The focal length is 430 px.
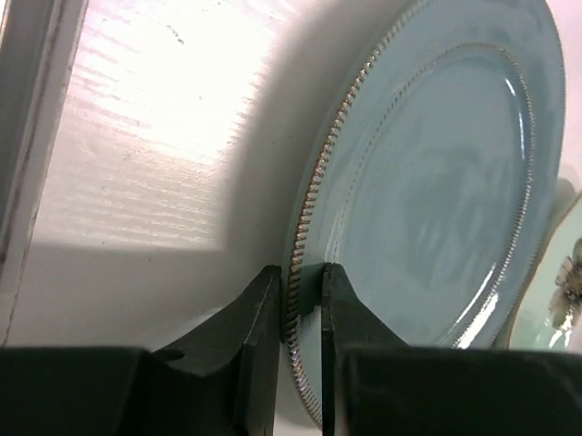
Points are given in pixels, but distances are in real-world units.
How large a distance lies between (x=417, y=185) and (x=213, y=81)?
0.10 meters

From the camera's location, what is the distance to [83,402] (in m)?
0.03

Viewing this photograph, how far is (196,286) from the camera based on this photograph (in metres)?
0.14

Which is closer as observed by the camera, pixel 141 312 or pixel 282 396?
pixel 141 312

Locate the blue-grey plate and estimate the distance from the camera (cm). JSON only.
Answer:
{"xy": [442, 181], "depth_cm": 19.0}

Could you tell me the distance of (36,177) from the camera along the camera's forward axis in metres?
0.10

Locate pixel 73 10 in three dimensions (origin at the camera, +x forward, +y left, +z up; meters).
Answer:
(0.099, 0.049, 0.047)

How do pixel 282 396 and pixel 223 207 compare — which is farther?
pixel 282 396

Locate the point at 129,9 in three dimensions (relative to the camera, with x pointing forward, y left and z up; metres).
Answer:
(0.104, 0.038, 0.050)

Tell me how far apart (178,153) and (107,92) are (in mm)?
24

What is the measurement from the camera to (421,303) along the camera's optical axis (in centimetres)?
21.2

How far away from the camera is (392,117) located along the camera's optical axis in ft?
0.50

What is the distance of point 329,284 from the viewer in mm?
123

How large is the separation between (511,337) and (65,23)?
331 millimetres

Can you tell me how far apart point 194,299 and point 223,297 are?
0.035 ft

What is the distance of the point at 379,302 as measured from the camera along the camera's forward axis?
187 millimetres

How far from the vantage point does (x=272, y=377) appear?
0.377ft
